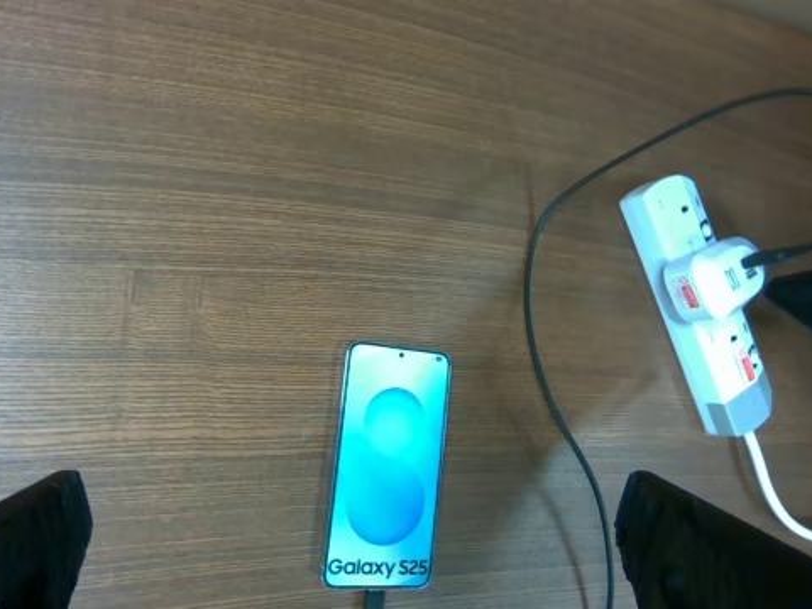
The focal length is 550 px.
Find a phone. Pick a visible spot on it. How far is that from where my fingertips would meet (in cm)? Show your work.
Where the fingertips would meet: pixel (354, 500), depth ≈ 9.5 cm
Phone: pixel (395, 400), depth ≈ 34.1 cm
Ahead = object depth - fingertip depth = 34.1 - 9.5 = 24.6 cm
Right of the fingertips ≈ 2.3 cm
Down from the fingertips ≈ 2.4 cm
Total distance = sqrt(ahead^2 + right^2 + down^2) = sqrt(24.6^2 + 2.3^2 + 2.4^2) = 24.8 cm
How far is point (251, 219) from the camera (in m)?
0.332
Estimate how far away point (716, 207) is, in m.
0.469
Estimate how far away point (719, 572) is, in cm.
7.0
